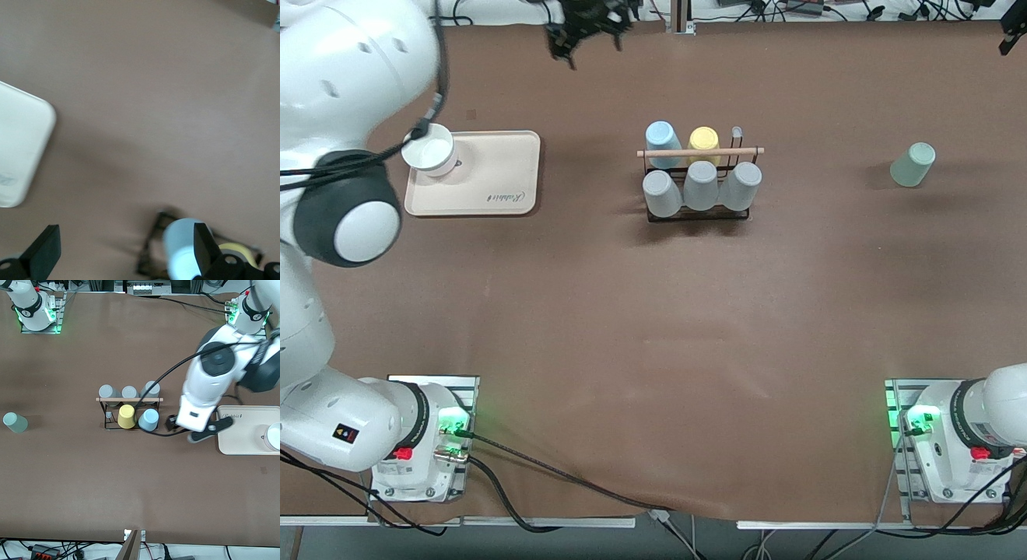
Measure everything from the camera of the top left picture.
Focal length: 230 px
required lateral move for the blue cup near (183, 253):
right
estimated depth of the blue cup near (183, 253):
287 mm
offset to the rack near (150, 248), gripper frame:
right by 27 mm, then down by 172 mm, then forward by 270 mm
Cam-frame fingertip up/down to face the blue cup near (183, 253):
down
